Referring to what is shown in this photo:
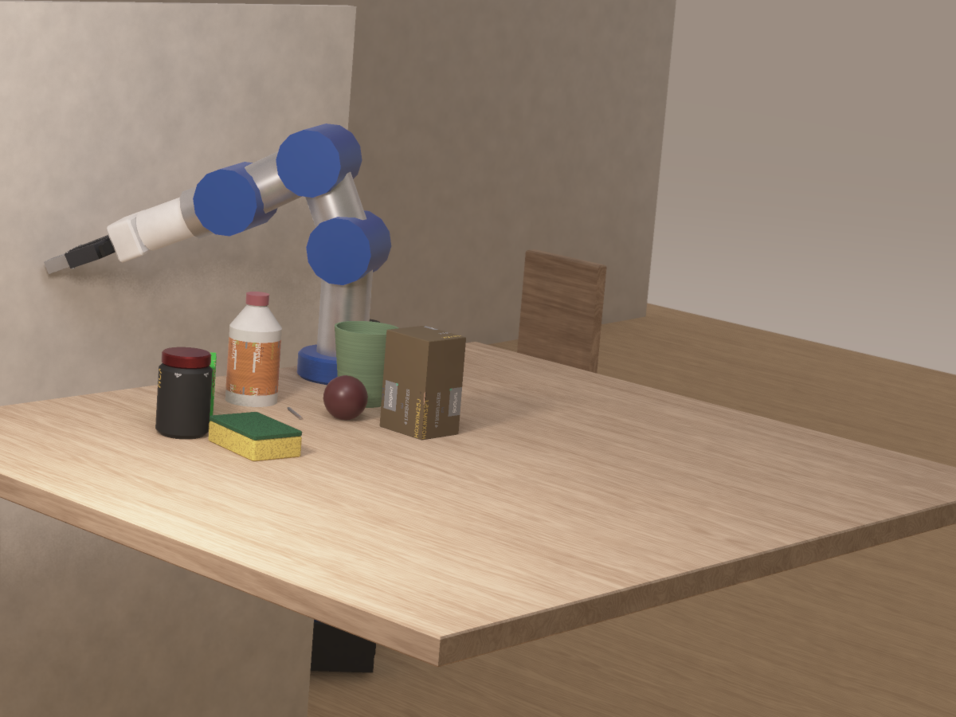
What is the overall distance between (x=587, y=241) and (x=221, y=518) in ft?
17.437

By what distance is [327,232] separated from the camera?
3219 mm

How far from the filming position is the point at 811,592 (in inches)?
203.00

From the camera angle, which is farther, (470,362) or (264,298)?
(470,362)

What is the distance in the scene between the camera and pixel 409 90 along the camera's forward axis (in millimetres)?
6960

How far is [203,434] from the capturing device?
290.7 cm

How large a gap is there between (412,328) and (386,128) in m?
3.933

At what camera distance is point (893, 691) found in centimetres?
456.3

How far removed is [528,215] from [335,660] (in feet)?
10.961

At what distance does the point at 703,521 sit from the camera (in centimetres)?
272.1

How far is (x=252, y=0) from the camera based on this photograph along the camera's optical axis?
637.7cm

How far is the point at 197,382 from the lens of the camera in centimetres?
288.1

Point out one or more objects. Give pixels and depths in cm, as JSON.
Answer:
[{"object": "ball", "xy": [345, 397], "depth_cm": 303.0}, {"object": "bottle", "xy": [253, 354], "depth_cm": 307.7}]

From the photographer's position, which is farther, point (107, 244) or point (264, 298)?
point (107, 244)

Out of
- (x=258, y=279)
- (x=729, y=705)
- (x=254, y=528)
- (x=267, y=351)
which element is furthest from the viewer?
(x=729, y=705)

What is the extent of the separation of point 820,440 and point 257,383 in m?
0.740

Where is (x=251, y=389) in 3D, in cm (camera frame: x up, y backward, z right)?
(-3.9, -308.6, -29.1)

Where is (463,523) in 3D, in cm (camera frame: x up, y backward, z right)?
(-18.0, -263.4, -1.6)
